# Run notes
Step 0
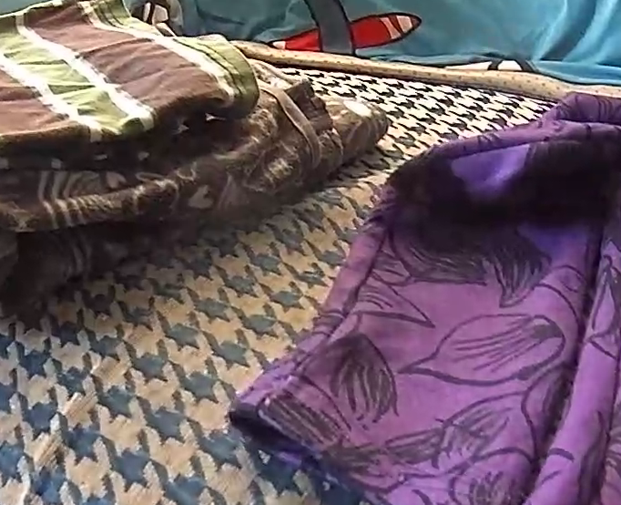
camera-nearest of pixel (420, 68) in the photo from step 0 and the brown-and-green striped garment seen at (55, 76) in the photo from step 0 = The brown-and-green striped garment seen at (55, 76) in the photo from step 0
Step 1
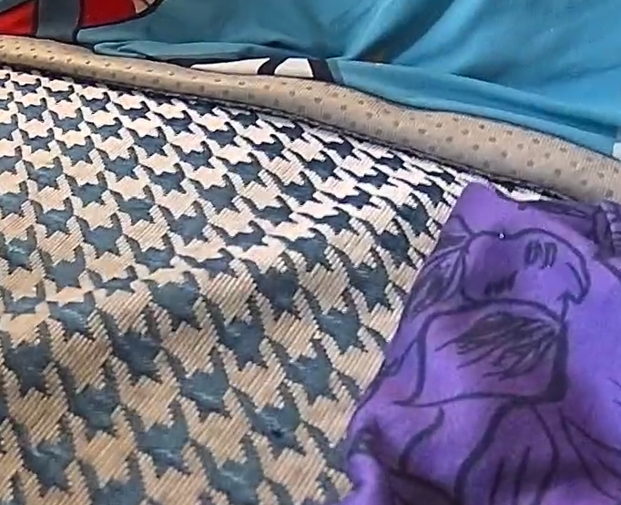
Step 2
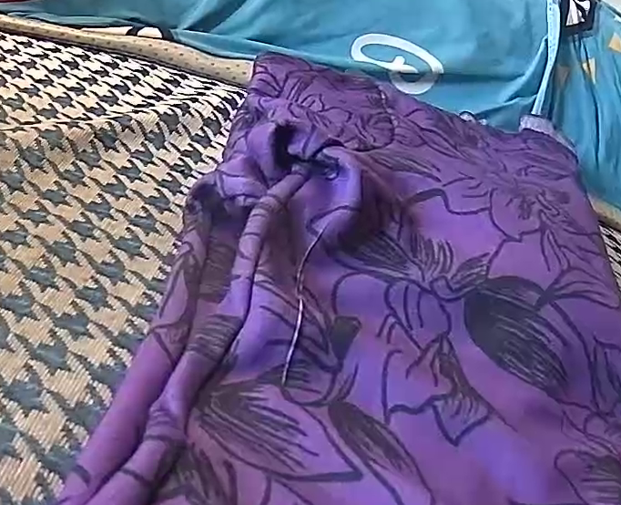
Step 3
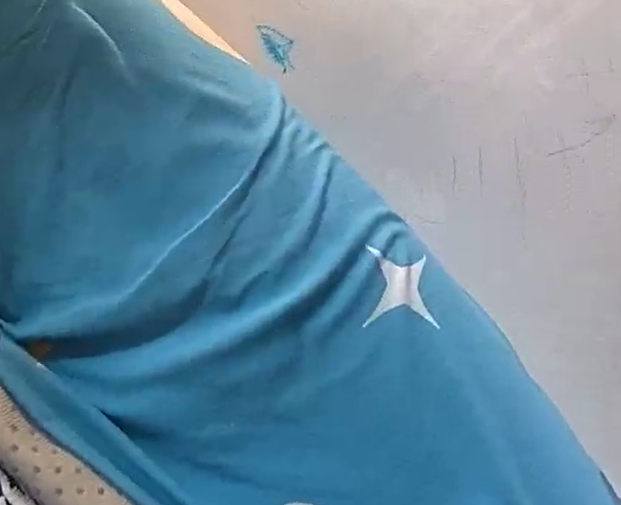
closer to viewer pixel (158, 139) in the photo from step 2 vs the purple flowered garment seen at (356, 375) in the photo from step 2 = The purple flowered garment seen at (356, 375) in the photo from step 2
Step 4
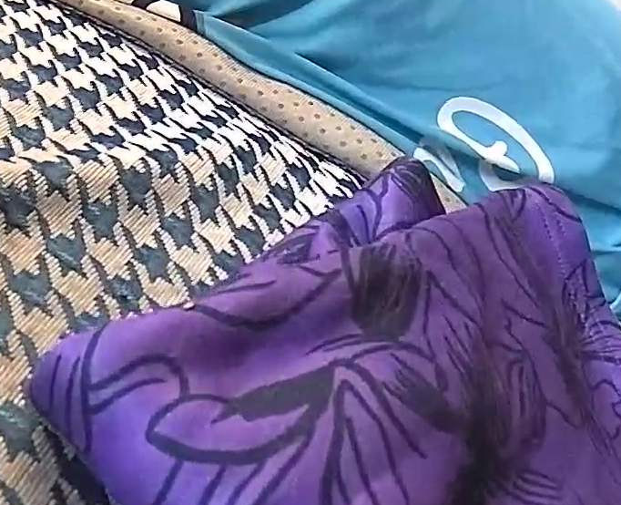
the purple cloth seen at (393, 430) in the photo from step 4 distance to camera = 153 mm
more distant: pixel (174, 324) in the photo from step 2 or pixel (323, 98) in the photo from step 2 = Pixel (323, 98) in the photo from step 2
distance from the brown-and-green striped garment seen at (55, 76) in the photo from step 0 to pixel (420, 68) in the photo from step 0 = 332 mm
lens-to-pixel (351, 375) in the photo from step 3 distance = 293 mm
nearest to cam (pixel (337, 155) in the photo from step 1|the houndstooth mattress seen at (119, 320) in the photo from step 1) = The houndstooth mattress seen at (119, 320) in the photo from step 1
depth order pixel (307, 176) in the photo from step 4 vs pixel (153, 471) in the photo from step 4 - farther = Pixel (307, 176) in the photo from step 4
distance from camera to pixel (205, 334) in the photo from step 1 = 209 mm
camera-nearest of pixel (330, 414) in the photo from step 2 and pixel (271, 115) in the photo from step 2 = Pixel (330, 414) in the photo from step 2
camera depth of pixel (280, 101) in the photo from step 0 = 372 mm
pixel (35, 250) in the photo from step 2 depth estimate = 281 mm
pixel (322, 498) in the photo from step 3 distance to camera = 291 mm
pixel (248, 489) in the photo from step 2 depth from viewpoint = 195 mm
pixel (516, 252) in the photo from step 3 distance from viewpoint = 368 mm
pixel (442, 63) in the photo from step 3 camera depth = 360 mm
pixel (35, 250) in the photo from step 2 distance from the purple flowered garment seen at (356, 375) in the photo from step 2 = 148 mm
